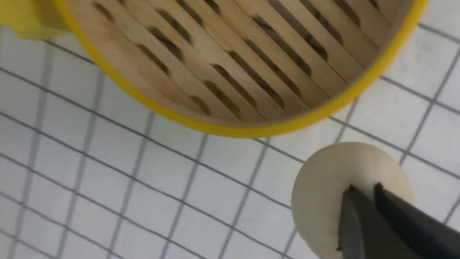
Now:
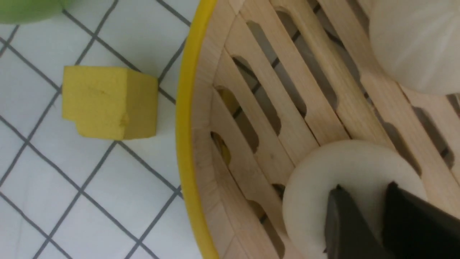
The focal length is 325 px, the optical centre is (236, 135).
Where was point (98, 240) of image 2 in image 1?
[73, 128]
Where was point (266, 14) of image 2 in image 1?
out of view
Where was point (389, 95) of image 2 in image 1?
out of view
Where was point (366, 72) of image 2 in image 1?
out of view
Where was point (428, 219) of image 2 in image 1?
on the gripper
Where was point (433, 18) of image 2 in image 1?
out of view
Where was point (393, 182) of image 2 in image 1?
on the gripper
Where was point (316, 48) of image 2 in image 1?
out of view
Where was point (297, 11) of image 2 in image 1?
out of view
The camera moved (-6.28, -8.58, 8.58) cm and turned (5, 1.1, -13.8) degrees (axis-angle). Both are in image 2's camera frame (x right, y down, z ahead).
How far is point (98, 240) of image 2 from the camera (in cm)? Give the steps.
Match in image 1: (73, 128)
Lens distortion: small
Corrected for the turn = (73, 128) rotated by (-5, -1.1, 13.8) degrees = (69, 116)
Disparity in y = 116 − 240 = -124 px
Pixels from centre = 116 − 135 = -19 px
Depth = (focal length × move down − pixels from centre × move ahead) / disparity = (325 × (-8.58) − (-19) × 8.58) / (-124) = (-2788.5 − (-163.02)) / (-124) = -2625.48 / (-124) = 21.2 cm
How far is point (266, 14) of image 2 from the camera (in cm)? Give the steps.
Match in image 1: out of view, so can't triangulate
Estimated depth ≈ 15.2 cm
